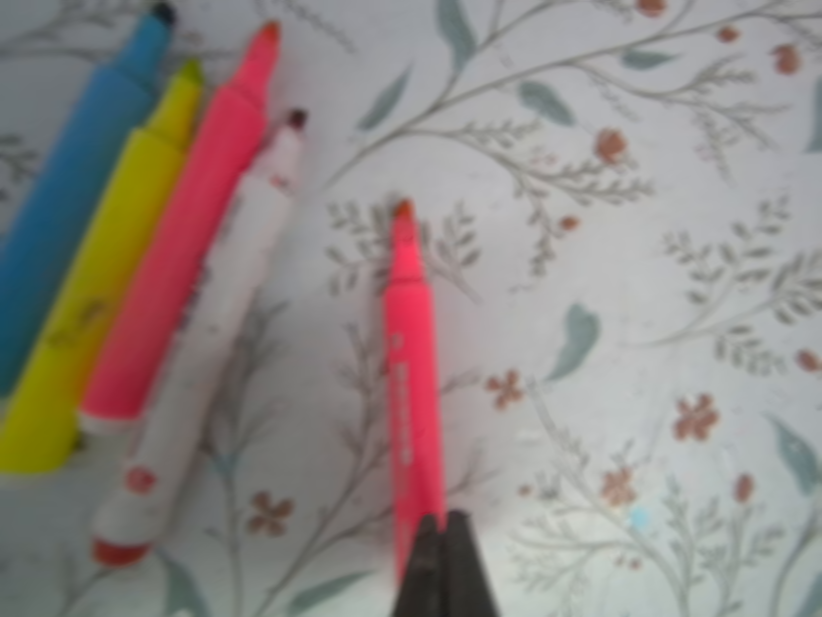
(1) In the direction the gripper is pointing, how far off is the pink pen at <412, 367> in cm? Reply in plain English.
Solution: Moving straight along its axis, the tool tip reaches the level of the pink pen at <412, 367> after 3.1 centimeters.
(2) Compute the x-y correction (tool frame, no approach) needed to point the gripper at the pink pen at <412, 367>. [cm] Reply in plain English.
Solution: The planar move that aligns the end effector with the pink pen at <412, 367> is 0.9 centimeters left and 2.7 centimeters up.
